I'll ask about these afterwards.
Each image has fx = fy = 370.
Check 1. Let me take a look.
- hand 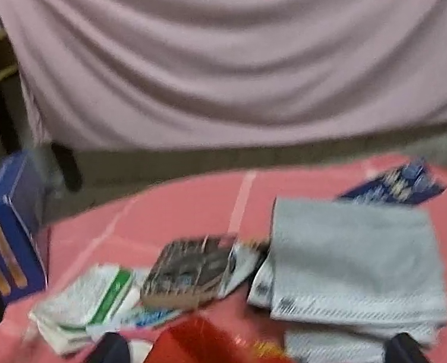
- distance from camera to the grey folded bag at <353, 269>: 148 millimeters
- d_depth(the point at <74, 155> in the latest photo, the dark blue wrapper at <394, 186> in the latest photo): 1130 millimeters
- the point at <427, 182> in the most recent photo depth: 189 millimeters
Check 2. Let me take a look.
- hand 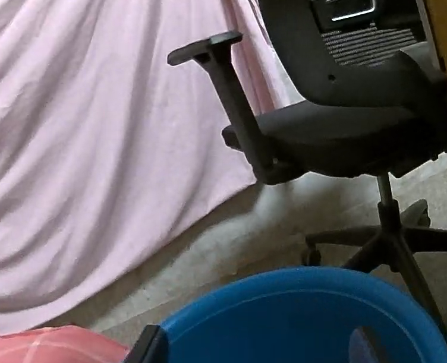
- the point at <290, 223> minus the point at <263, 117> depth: 554 millimeters
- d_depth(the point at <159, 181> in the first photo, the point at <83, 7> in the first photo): 360 millimeters
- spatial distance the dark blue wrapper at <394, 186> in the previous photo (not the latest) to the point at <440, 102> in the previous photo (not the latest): 862 millimeters
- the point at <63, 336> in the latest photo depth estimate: 328 millimeters
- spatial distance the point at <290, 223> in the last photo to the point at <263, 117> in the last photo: 624 millimeters
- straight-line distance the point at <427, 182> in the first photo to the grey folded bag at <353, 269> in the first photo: 84 millimeters
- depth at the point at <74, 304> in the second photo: 1015 millimeters
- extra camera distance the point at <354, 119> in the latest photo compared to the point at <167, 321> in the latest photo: 216 millimeters
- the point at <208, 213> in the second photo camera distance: 1083 millimeters
